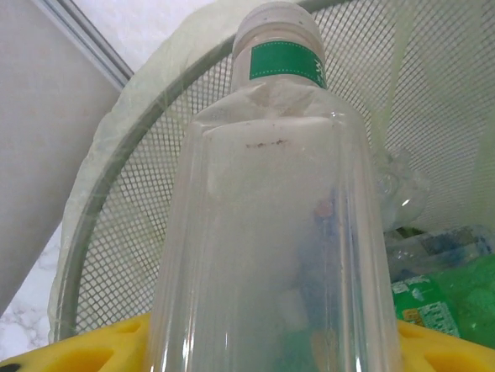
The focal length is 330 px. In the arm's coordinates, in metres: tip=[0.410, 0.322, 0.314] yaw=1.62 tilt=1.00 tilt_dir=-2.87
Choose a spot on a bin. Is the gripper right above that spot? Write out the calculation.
Bin: at (126, 202)
Where the gripper would land: (270, 332)
Offset right in the picture ≈ -0.090 m
Offset up in the picture ≈ 0.074 m
Picture right, in the arm's axes = (cos(yaw), sin(yaw)) = (cos(1.62), sin(1.62)) = (-0.049, 0.999)
Picture up, in the arm's axes = (-sin(yaw), cos(yaw)) = (-0.999, -0.049)
Move = offset right × picture right + offset up × picture up = -0.090 × (-0.049, 0.999) + 0.074 × (-0.999, -0.049) = (-0.070, -0.094) m
New position = tip + move = (0.410, 0.322) + (-0.070, -0.094) = (0.340, 0.228) m
Length of the move = √((-0.070)² + (-0.094)²) = 0.117 m
Lined up (within 0.02 m)? 0.117 ≥ 0.02, so no
